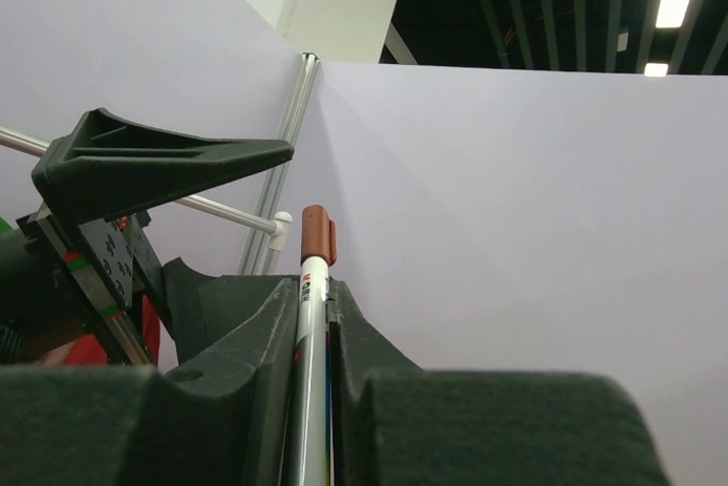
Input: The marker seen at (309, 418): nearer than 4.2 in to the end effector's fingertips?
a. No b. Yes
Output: b
